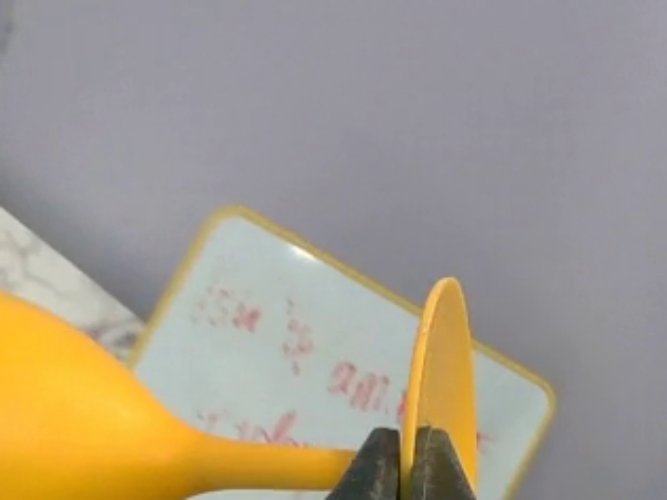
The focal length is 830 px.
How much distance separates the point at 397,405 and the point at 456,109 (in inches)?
10.30

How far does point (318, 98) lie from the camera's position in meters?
0.778

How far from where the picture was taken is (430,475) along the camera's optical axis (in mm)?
113

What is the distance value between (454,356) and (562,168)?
56.8 cm

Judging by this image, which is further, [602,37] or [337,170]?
[337,170]

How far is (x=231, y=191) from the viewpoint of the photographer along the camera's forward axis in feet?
2.800

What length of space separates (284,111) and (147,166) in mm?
171

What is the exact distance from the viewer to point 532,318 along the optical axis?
2.534ft

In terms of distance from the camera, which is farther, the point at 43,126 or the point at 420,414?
the point at 43,126

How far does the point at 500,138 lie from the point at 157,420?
591 mm

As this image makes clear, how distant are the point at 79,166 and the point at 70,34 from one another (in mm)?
133

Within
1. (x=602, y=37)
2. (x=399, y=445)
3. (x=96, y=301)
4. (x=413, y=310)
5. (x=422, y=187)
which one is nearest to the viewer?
(x=399, y=445)

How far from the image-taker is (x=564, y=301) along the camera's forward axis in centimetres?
75.3

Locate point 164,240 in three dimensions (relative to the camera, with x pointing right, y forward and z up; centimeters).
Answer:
(-17.5, 90.8, 0.8)

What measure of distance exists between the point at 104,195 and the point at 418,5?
0.400 meters

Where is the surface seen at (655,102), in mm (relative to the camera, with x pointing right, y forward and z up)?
(259, 656, 120)

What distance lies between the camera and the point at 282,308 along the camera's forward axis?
695 millimetres

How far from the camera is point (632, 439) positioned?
2.552ft

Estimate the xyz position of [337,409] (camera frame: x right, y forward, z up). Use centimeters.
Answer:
(0.4, 70.1, -13.6)

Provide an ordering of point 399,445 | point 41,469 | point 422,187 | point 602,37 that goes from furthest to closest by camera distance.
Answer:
point 422,187 > point 602,37 > point 41,469 > point 399,445

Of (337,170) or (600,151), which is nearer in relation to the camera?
(600,151)

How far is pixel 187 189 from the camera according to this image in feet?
2.863

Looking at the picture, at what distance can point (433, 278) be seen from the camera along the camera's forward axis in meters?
0.799
